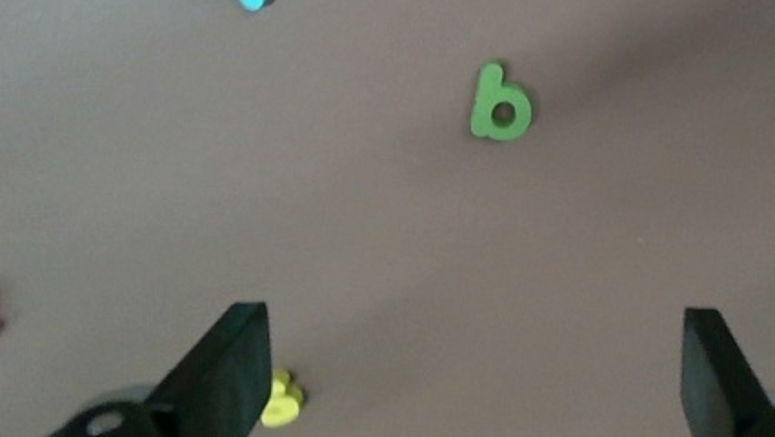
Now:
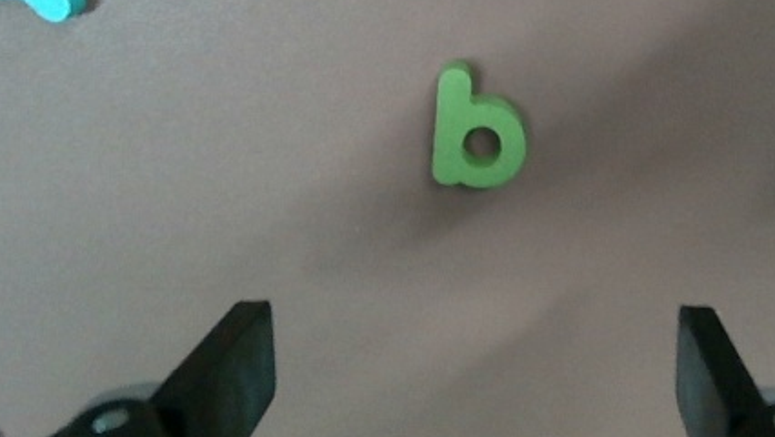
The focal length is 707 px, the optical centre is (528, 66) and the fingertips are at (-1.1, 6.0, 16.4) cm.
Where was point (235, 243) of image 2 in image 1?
[334, 162]
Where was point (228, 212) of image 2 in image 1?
[333, 141]
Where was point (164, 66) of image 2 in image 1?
[309, 43]
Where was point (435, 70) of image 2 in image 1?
[480, 63]
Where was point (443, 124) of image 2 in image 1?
[481, 98]
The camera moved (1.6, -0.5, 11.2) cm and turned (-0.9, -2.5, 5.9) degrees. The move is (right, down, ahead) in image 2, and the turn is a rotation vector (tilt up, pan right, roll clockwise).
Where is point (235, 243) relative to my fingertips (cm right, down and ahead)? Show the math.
In image 1: (334, 162)
Lens distortion: small
Without the rotation = (334, 162) rotated by (0.9, 2.5, -5.9) degrees = (377, 167)
Disparity in x = 377 - 235 = 142 px
Pixels from centre = 377 - 528 = -151 px
Depth = (focal length * move right - pixels from centre * move ahead) / disparity = (707 * 1.6 - (-151) * 11.2) / 142 = (1131.2 - (-1691.2)) / 142 = 2822.4 / 142 = 19.9 cm
Right of the camera = (x - centre x) * depth / focal length = (235 - 528) * 19.9 / 707 = -8.2 cm
Down from the camera = (y - centre y) * depth / focal length = (243 - 66) * 19.9 / 707 = 5.0 cm
Offset = (right, down, depth) - fingertips = (-8.2, 5.0, 19.9) - (-1.1, 6.0, 16.4) = (-7.1, -1.0, 3.5) cm
Between the fingers? no
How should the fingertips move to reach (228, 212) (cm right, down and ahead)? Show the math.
In image 1: (333, 141)
Lens distortion: small
Without the rotation = (333, 141) rotated by (0.9, 2.5, -5.9) degrees = (374, 147)
Disparity in x = 374 - 228 = 146 px
Pixels from centre = 374 - 528 = -154 px
Depth = (focal length * move right - pixels from centre * move ahead) / disparity = (707 * 1.6 - (-154) * 11.2) / 146 = (1131.2 - (-1724.8)) / 146 = 2856 / 146 = 19.6 cm
Right of the camera = (x - centre x) * depth / focal length = (228 - 528) * 19.6 / 707 = -8.3 cm
Down from the camera = (y - centre y) * depth / focal length = (212 - 66) * 19.6 / 707 = 4.0 cm
Offset = (right, down, depth) - fingertips = (-8.3, 4.0, 19.6) - (-1.1, 6.0, 16.4) = (-7.2, -2.0, 3.2) cm
Between the fingers? no
